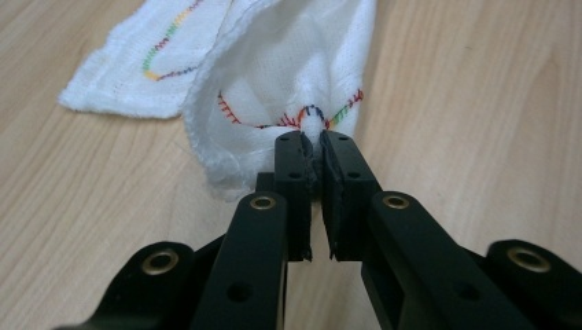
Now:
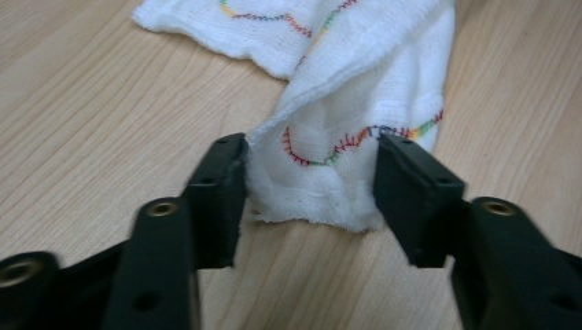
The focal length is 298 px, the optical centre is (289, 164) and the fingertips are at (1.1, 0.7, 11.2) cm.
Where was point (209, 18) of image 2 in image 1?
[134, 88]
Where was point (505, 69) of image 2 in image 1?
[452, 93]
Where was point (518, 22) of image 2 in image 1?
[460, 35]
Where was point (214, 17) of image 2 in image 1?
[139, 85]
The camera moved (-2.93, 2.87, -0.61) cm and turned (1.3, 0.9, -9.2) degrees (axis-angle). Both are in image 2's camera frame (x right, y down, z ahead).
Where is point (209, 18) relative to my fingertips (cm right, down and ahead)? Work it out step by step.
Same point in image 1: (134, 88)
Lens distortion: small
Without the rotation = (134, 88) rotated by (-1.3, -0.9, 9.2) degrees = (143, 70)
Shift in x = 143 - 209 = -66 px
Pixels from centre = 143 - 289 = -146 px
Depth = (focal length * move right - pixels from centre * move ahead) / shift = (298 * (-2.93) - (-146) * (-0.61)) / (-66) = (-873.14 - 89.06) / (-66) = -962.2 / (-66) = 14.6 cm
Right of the camera = (x - centre x) * depth / focal length = (209 - 289) * 14.6 / 298 = -3.9 cm
Down from the camera = (y - centre y) * depth / focal length = (18 - 164) * 14.6 / 298 = -7.2 cm
Offset = (right, down, depth) - fingertips = (-3.9, -7.2, 14.6) - (1.1, 0.7, 11.2) = (-5.0, -7.9, 3.4) cm
Between the fingers? no
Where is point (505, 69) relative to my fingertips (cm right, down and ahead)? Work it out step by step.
Same point in image 1: (452, 93)
Lens distortion: small
Without the rotation = (452, 93) rotated by (-1.3, -0.9, 9.2) degrees = (454, 127)
Shift in y = 127 - 69 = 58 px
Pixels from centre = 127 - 164 = -37 px
Depth = (focal length * move down - pixels from centre * move ahead) / shift = (298 * 2.87 - (-37) * (-0.61)) / 58 = (855.26 - 22.57) / 58 = 832.69 / 58 = 14.4 cm
Right of the camera = (x - centre x) * depth / focal length = (505 - 289) * 14.4 / 298 = 10.4 cm
Down from the camera = (y - centre y) * depth / focal length = (69 - 164) * 14.4 / 298 = -4.6 cm
Offset = (right, down, depth) - fingertips = (10.4, -4.6, 14.4) - (1.1, 0.7, 11.2) = (9.3, -5.3, 3.2) cm
Between the fingers? no
